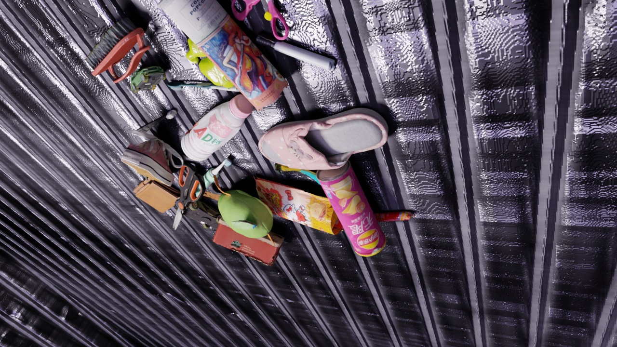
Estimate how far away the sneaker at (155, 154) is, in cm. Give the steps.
Edges: (123, 152), (175, 178)
True span across the line of sight ≈ 13.2 cm
Span in pixels = √((175 - 123)² + (178 - 152)²) = 58 px
Focal length ≈ 440 px
Distance = focal length × true span / span in pixels = 440 × 13.2 / 58 = 100.1 cm
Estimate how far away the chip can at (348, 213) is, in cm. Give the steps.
Edges: (332, 169), (374, 255)
True span across the line of sight ≈ 18.8 cm
Span in pixels = √((374 - 332)² + (255 - 169)²) = 96 px
Distance = focal length × true span / span in pixels = 440 × 18.8 / 96 = 86.2 cm
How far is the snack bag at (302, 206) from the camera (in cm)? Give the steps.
Edges: (256, 191), (338, 218)
True span across the line of sight ≈ 18.9 cm
Span in pixels = √((338 - 256)² + (218 - 191)²) = 86 px
Distance = focal length × true span / span in pixels = 440 × 18.9 / 86 = 96.7 cm
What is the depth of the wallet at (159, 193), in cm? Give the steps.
Edges: (137, 186), (175, 205)
True span across the line of sight ≈ 11.4 cm
Span in pixels = √((175 - 137)² + (205 - 186)²) = 42 px
Distance = focal length × true span / span in pixels = 440 × 11.4 / 42 = 119.4 cm
